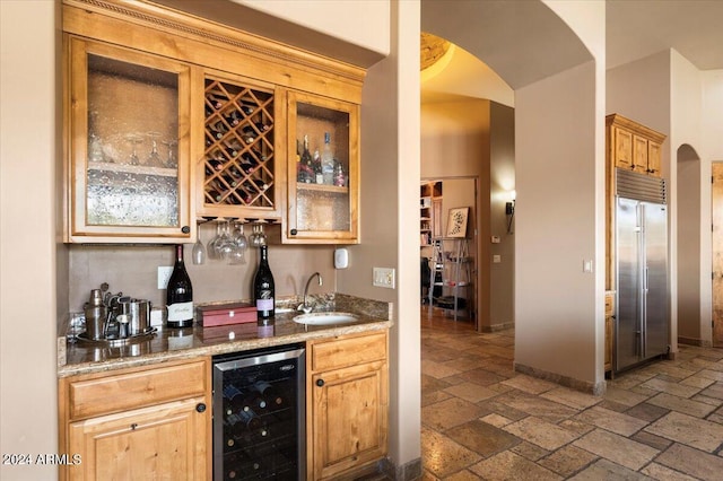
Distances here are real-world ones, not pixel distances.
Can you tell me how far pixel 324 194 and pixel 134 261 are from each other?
112 centimetres

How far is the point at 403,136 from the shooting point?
2.29 meters

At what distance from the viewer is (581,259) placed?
3654 mm

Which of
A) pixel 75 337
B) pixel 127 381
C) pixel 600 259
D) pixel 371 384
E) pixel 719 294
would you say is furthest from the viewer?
pixel 719 294

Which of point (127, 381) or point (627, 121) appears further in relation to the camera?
point (627, 121)

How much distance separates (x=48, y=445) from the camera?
4.50ft

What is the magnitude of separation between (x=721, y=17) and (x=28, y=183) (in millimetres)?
5916

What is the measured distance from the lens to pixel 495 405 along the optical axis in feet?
10.9

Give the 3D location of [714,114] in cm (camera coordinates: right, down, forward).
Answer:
(476, -170, 537)

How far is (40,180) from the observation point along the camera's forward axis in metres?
1.37

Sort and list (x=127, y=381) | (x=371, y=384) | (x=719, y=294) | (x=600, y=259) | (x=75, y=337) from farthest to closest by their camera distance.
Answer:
(x=719, y=294)
(x=600, y=259)
(x=371, y=384)
(x=75, y=337)
(x=127, y=381)

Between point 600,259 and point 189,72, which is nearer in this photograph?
point 189,72

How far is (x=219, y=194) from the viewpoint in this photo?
2.15 m

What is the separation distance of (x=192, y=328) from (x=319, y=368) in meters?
0.72

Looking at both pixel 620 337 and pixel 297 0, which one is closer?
pixel 297 0

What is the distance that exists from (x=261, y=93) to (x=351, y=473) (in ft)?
7.15

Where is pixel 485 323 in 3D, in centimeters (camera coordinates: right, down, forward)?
(195, 131, 628)

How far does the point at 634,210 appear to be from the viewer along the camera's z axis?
13.8 feet

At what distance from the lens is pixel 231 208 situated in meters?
2.13

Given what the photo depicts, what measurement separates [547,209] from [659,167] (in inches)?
78.7

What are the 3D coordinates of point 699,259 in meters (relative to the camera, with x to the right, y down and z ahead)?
(4.48, 0.25, 5.27)

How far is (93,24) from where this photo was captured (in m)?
1.76

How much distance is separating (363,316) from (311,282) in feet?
1.57
